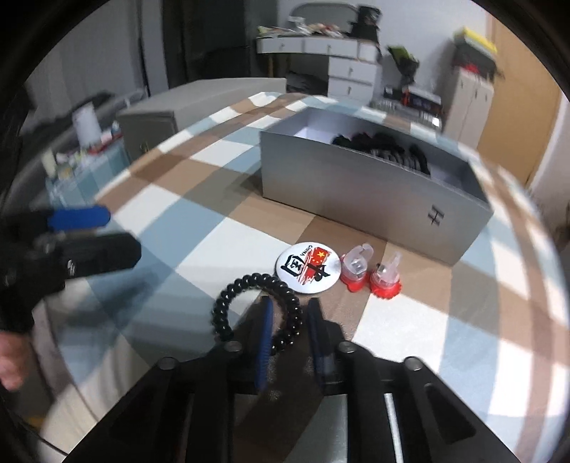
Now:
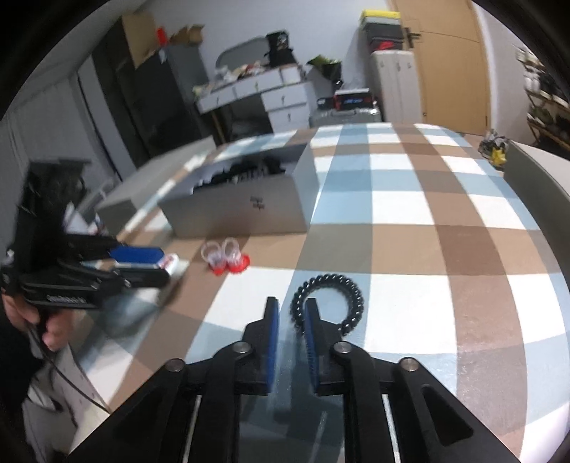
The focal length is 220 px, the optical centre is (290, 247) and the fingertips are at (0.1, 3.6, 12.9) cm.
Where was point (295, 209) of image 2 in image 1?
[465, 242]
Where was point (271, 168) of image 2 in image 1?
[422, 166]
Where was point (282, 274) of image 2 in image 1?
[437, 316]
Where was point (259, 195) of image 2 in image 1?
[442, 208]
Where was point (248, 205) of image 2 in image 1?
[419, 210]
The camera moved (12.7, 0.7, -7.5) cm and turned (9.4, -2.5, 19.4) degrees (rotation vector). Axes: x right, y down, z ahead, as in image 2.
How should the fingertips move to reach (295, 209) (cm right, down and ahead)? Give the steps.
Same point in image 1: (465, 242)
Lens distortion: too large to triangulate
Estimated depth ~ 19.8 cm
Right of the camera = (x - centre x) * depth / focal length = (295 - 290) * 19.8 / 220 = 0.5 cm
Down from the camera = (y - centre y) * depth / focal length = (209 - 247) * 19.8 / 220 = -3.4 cm
Offset = (right, down, depth) - fingertips = (0.5, -3.4, 19.8) - (0.1, 3.6, 12.9) = (0.4, -7.0, 6.9) cm
Is that point where the fingertips would close? no
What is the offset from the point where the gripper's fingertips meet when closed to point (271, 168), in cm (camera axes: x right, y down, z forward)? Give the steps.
Same point in image 1: (422, 166)
Lens distortion: too large to triangulate
Estimated depth ~ 25.4 cm
Right of the camera ~ -2.3 cm
Down from the camera ~ -9.5 cm
Offset = (right, down, depth) - fingertips = (-2.3, -9.5, 25.4) - (0.1, 3.6, 12.9) = (-2.4, -13.1, 12.5) cm
Is that point where the fingertips would close? no
